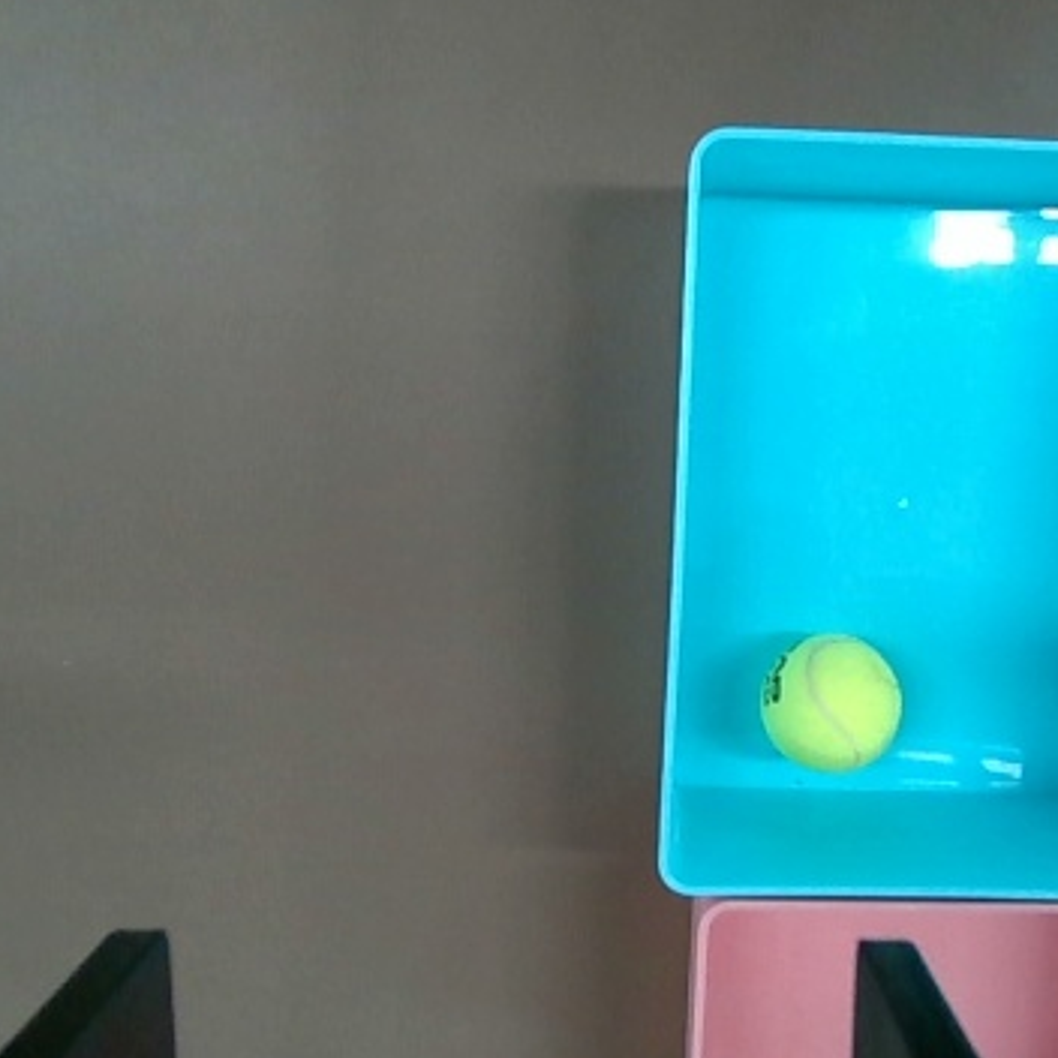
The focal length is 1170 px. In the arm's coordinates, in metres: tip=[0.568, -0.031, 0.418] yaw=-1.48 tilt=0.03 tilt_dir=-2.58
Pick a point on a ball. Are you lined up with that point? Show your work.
Ball: at (837, 698)
Spot straight below the gripper: (557, 544)
Gap right in the picture: about 0.125 m
Gap up in the picture: about -0.064 m
Picture right, in the arm's axes = (cos(yaw), sin(yaw)) = (cos(-1.48), sin(-1.48)) = (0.091, -0.996)
Picture up, in the arm's axes = (-sin(yaw), cos(yaw)) = (0.996, 0.091)
Move = gap right * picture right + gap up * picture up = 0.125 * (0.091, -0.996) + (-0.064) * (0.996, 0.091) = (-0.052, -0.130) m
New position = tip + move = (0.568, -0.031) + (-0.052, -0.130) = (0.516, -0.161) m
Length of the move = sqrt((-0.052)^2 + (-0.130)^2) = 0.140 m
Lined up (within 0.02 m)? 0.140 >= 0.02, so no
